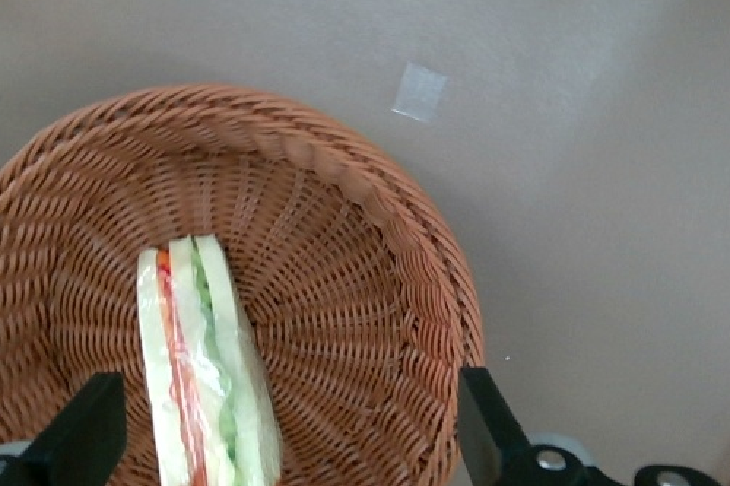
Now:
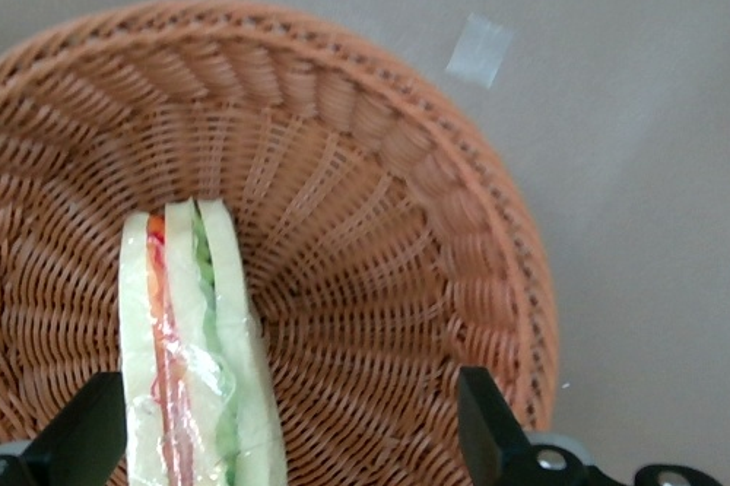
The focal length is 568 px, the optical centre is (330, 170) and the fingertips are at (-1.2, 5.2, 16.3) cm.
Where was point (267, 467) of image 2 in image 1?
[258, 442]
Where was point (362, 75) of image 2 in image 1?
[313, 139]
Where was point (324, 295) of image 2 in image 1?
[303, 301]
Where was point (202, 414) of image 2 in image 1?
[208, 408]
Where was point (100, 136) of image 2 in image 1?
[111, 186]
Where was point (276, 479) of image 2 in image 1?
[267, 450]
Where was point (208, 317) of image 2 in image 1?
[208, 332]
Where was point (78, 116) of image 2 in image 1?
[93, 175]
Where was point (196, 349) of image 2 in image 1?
[200, 359]
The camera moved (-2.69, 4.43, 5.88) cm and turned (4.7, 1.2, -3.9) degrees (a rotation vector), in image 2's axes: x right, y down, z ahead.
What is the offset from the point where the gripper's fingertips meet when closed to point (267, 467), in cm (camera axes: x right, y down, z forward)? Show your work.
Match in image 1: (258, 442)
Lens distortion: small
With the camera's turn undone = (258, 442) rotated by (-4.7, -1.2, 3.9) degrees = (222, 496)
Disparity in x = 222 - 267 = -45 px
Pixels from centre = 222 - 330 = -108 px
Depth = (focal length × move right - pixels from centre × move ahead) / disparity = (568 × (-2.69) - (-108) × 5.88) / (-45) = (-1527.92 - (-635.04)) / (-45) = -892.88 / (-45) = 19.8 cm
Right of the camera = (x - centre x) × depth / focal length = (267 - 330) × 19.8 / 568 = -2.2 cm
Down from the camera = (y - centre y) × depth / focal length = (467 - 170) × 19.8 / 568 = 10.4 cm
From the fingertips = (right, down, depth) - fingertips = (-2.2, 10.4, 19.8) - (-1.2, 5.2, 16.3) = (-1.0, 5.2, 3.5) cm
Between the fingers? no
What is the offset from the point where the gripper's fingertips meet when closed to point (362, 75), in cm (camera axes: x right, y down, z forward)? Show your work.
Match in image 1: (313, 139)
Lens distortion: small
With the camera's turn undone = (313, 139) rotated by (-4.7, -1.2, 3.9) degrees = (302, 184)
Disparity in y = 184 - 75 = 109 px
Pixels from centre = 184 - 170 = 14 px
Depth = (focal length × move down - pixels from centre × move ahead) / disparity = (568 × 4.43 - 14 × 5.88) / 109 = (2516.24 - 82.32) / 109 = 2433.92 / 109 = 22.3 cm
Right of the camera = (x - centre x) × depth / focal length = (362 - 330) × 22.3 / 568 = 1.3 cm
Down from the camera = (y - centre y) × depth / focal length = (75 - 170) × 22.3 / 568 = -3.7 cm
From the fingertips = (right, down, depth) - fingertips = (1.3, -3.7, 22.3) - (-1.2, 5.2, 16.3) = (2.5, -8.9, 6.0) cm
Between the fingers? no
